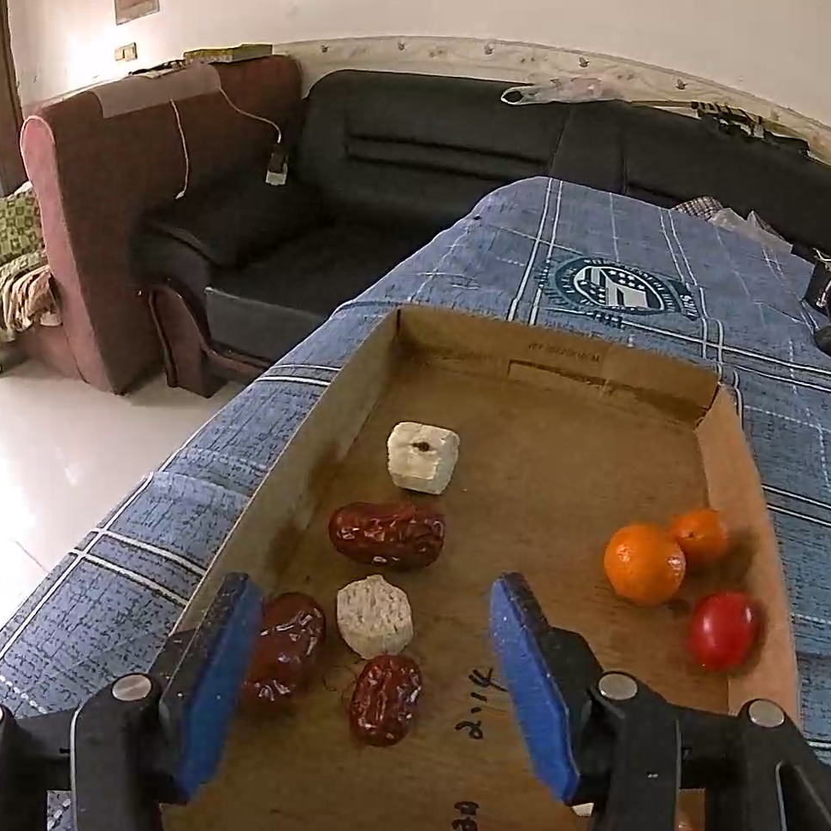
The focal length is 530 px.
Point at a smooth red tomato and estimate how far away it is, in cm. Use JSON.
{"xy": [721, 633], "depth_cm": 15.5}
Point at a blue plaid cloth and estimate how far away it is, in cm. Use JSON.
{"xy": [570, 250], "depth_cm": 45.9}
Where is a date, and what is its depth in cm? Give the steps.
Location: (403, 536)
Opposite edges: (329, 534), (444, 536)
Apparent size = sqrt((444 - 329)^2 + (536 - 534)^2) = 115 px
Physical size: about 4.3 cm
Depth = focal length * physical size / apparent size = 530 * 4.3 / 115 = 19.8 cm
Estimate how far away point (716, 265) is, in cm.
47.1
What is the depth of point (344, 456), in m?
0.25
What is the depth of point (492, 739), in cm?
15.2
